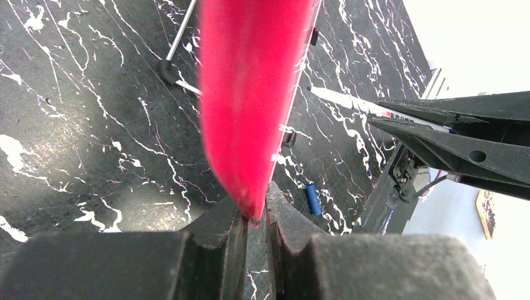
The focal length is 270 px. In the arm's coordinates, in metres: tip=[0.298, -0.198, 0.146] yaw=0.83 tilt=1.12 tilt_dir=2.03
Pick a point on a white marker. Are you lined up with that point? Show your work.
White marker: pixel (348, 101)
Where the gripper would land if lowered straight down: (171, 184)
Offset right in the image: about 0.098 m
Offset up in the image: about 0.068 m
Image right, in the arm's axes = (cos(yaw), sin(yaw)) = (cos(0.83), sin(0.83)) = (0.675, 0.738)
Image up, in the arm's axes = (-sin(yaw), cos(yaw)) = (-0.738, 0.675)
Move = offset right * image right + offset up * image up = 0.098 * (0.675, 0.738) + 0.068 * (-0.738, 0.675) = (0.016, 0.118) m
New position = tip + move = (0.298, -0.198) + (0.016, 0.118) = (0.314, -0.080) m
Distance to move = sqrt(0.016^2 + 0.118^2) = 0.119 m
Lined up (within 0.02 m)? 0.119 >= 0.02, so no
